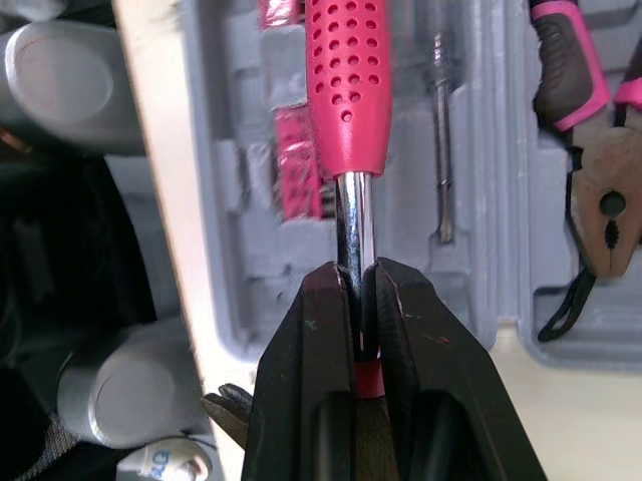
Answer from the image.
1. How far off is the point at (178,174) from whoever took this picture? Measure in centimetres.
19.8
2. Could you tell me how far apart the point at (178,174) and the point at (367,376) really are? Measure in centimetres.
15.0
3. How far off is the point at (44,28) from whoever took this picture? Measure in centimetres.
26.6
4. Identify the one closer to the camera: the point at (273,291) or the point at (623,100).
point at (623,100)
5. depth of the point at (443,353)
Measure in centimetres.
6.3
